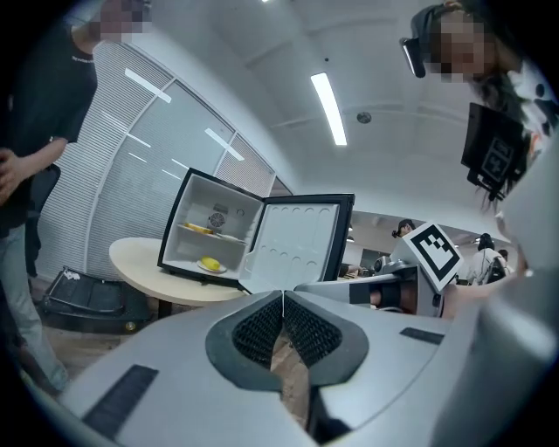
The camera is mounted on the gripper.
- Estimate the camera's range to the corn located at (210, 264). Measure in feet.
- about 1.8 ft
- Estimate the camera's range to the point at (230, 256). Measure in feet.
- about 2.4 ft
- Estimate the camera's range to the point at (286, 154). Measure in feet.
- about 8.6 ft
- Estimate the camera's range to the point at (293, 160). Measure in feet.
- about 9.4 ft
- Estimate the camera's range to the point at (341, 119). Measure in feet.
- about 4.6 ft
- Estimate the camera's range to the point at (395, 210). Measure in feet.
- about 6.7 ft
